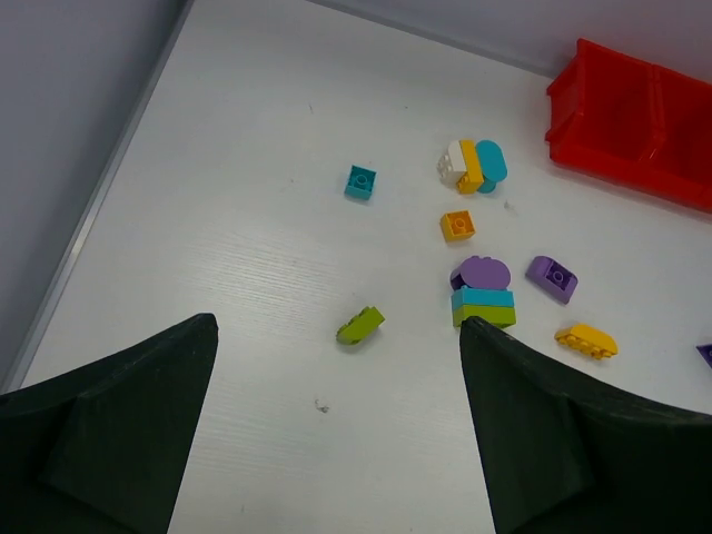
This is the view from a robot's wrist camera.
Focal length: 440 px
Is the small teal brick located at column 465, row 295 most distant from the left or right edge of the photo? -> Left.
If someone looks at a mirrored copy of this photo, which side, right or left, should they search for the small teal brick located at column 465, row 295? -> Left.
